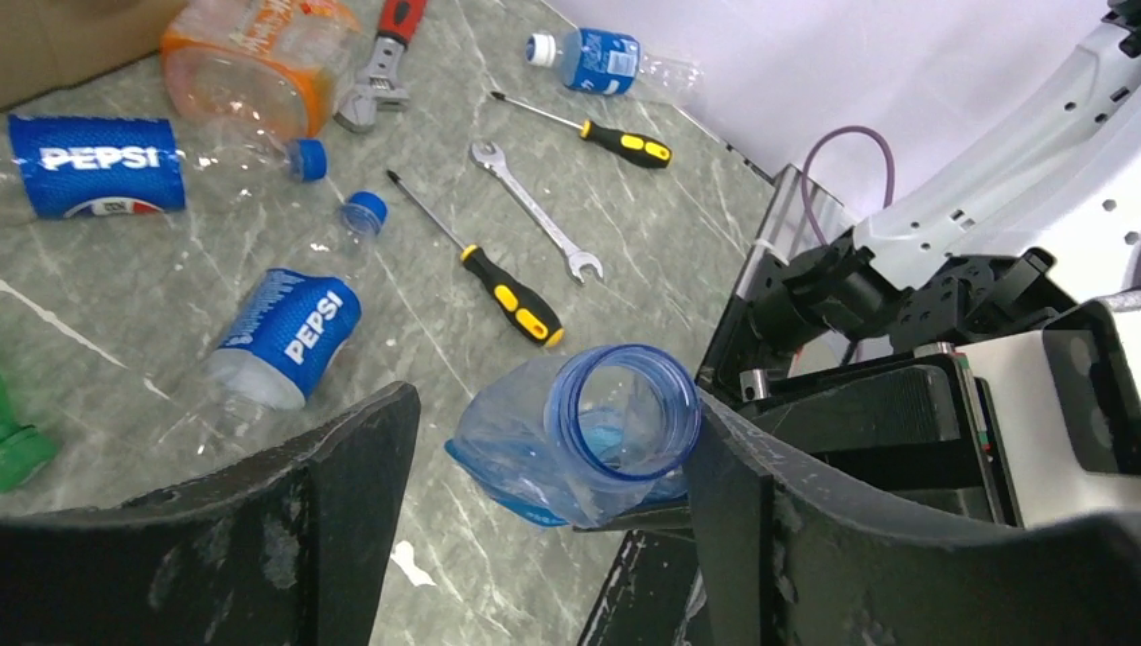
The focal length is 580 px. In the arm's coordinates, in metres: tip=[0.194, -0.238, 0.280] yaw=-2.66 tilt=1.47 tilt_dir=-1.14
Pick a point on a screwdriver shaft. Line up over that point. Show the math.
Screwdriver shaft: at (393, 175)
Where the gripper would land: (386, 567)
Error right in the picture: about -0.050 m
Error up in the picture: about 0.300 m
Picture right, in the arm's axes = (cos(yaw), sin(yaw)) = (cos(-2.66), sin(-2.66)) = (-0.886, -0.463)
Picture up, in the arm's axes = (-sin(yaw), cos(yaw)) = (0.463, -0.886)
Move = error right * picture right + error up * picture up = -0.050 * (-0.886, -0.463) + 0.300 * (0.463, -0.886) = (0.183, -0.243) m
Target = tip + move = (0.194, -0.238) + (0.183, -0.243) = (0.377, -0.481) m
Distance to move = sqrt(0.183^2 + (-0.243)^2) = 0.304 m
Lined up to begin with (within 0.02 m)? 0.304 >= 0.02, so no
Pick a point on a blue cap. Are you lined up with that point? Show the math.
Blue cap: at (366, 209)
Where the gripper would land: (386, 567)
Error right in the picture: about -0.062 m
Error up in the picture: about 0.235 m
Picture right, in the arm's axes = (cos(yaw), sin(yaw)) = (cos(-2.66), sin(-2.66)) = (-0.886, -0.463)
Picture up, in the arm's axes = (-sin(yaw), cos(yaw)) = (0.463, -0.886)
Move = error right * picture right + error up * picture up = -0.062 * (-0.886, -0.463) + 0.235 * (0.463, -0.886) = (0.164, -0.180) m
Target = tip + move = (0.194, -0.238) + (0.164, -0.180) = (0.358, -0.418) m
Distance to move = sqrt(0.164^2 + (-0.180)^2) = 0.244 m
Lined up (within 0.02 m)? 0.244 >= 0.02, so no
